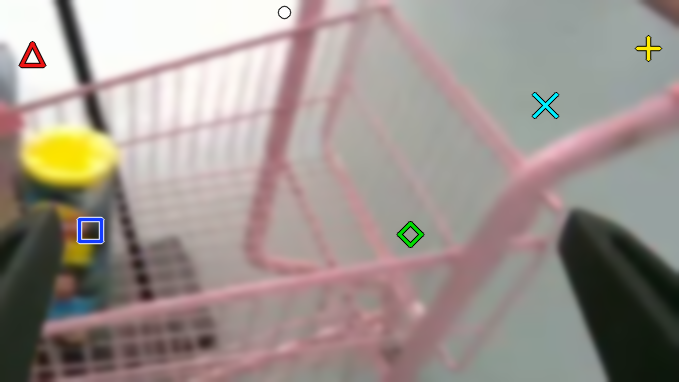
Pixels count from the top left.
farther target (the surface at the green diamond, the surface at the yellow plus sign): The surface at the yellow plus sign
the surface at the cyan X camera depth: 2.04 meters
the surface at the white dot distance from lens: 2.34 meters
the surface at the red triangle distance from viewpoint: 2.09 meters
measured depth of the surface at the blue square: 0.49 meters
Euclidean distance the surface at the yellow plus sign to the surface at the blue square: 2.20 meters
